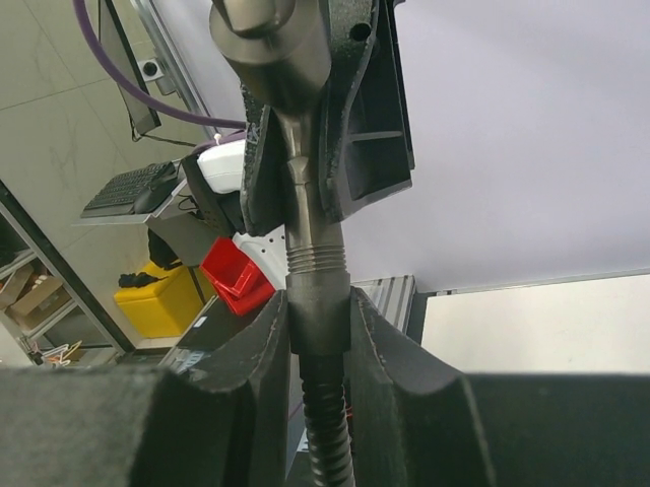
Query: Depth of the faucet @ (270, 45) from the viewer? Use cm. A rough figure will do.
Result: 10 cm from the camera.
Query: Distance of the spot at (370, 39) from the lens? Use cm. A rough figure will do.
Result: I'd say 14 cm.
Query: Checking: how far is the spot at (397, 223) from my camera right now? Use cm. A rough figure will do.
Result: 81 cm or so.
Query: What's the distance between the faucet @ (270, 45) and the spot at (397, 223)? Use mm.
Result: It's about 732 mm.
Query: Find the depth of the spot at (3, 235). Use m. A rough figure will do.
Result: Maybe 2.26 m.
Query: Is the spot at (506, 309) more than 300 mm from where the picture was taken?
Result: Yes
